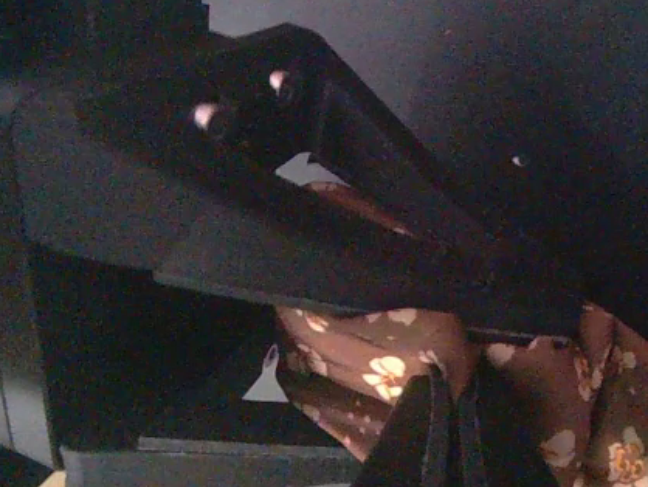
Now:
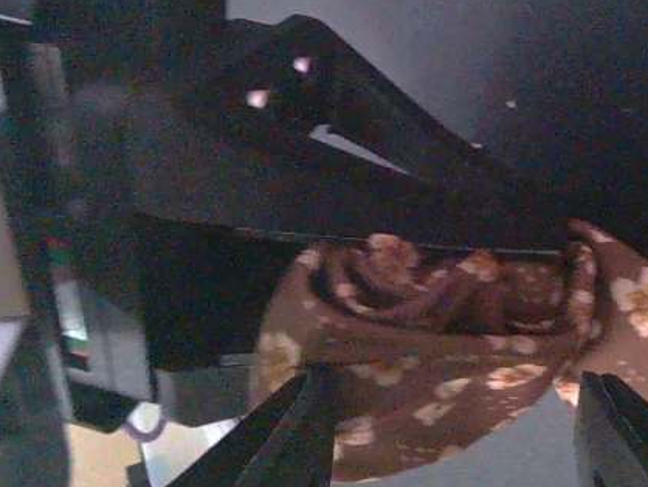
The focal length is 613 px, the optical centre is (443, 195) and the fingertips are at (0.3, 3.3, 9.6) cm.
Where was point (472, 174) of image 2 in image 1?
[480, 238]
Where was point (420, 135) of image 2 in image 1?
[424, 184]
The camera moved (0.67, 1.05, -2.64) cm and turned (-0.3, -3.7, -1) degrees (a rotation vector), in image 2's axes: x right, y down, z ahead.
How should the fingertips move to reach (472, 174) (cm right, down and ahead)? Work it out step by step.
Match in image 1: (480, 238)
Lens distortion: small
With the camera's turn undone = (480, 238) rotated by (0.3, 3.7, 1) degrees = (519, 236)
Parallax in y = 236 - 174 = 62 px
Pixels from centre = 236 - 195 = 41 px
Depth = (focal length × move down - pixels from centre × move ahead) / parallax = (613 × 1.05 - 41 × (-2.64)) / 62 = (643.65 - (-108.24)) / 62 = 751.89 / 62 = 12.1 cm
Right of the camera = (x - centre x) × depth / focal length = (472 - 443) × 12.1 / 613 = 0.6 cm
Down from the camera = (y - centre y) × depth / focal length = (174 - 195) × 12.1 / 613 = -0.4 cm
Offset = (right, down, depth) - fingertips = (0.6, -0.4, 12.1) - (0.3, 3.3, 9.6) = (0.3, -3.7, 2.5) cm
Between the fingers? no
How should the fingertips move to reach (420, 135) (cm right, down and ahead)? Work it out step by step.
Match in image 1: (424, 184)
Lens distortion: small
With the camera's turn undone = (424, 184) rotated by (0.3, 3.7, 1) degrees = (464, 181)
Parallax in y = 181 - 135 = 46 px
Pixels from centre = 181 - 195 = -14 px
Depth = (focal length × move down - pixels from centre × move ahead) / parallax = (613 × 1.05 - (-14) × (-2.64)) / 46 = (643.65 - 36.96) / 46 = 606.69 / 46 = 13.2 cm
Right of the camera = (x - centre x) × depth / focal length = (420 - 443) × 13.2 / 613 = -0.5 cm
Down from the camera = (y - centre y) × depth / focal length = (135 - 195) × 13.2 / 613 = -1.3 cm
Offset = (right, down, depth) - fingertips = (-0.5, -1.3, 13.2) - (0.3, 3.3, 9.6) = (-0.8, -4.6, 3.6) cm
Between the fingers? no
